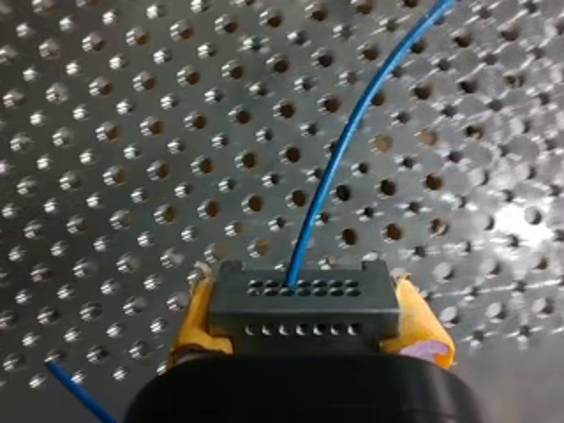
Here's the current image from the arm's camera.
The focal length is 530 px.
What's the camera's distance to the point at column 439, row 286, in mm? 232 mm.
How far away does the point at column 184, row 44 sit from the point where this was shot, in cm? 23.9 cm.
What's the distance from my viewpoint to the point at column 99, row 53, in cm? 24.2 cm.
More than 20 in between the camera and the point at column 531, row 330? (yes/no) No.
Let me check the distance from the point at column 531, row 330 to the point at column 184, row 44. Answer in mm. 198 mm.
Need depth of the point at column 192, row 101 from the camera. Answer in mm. 239 mm.
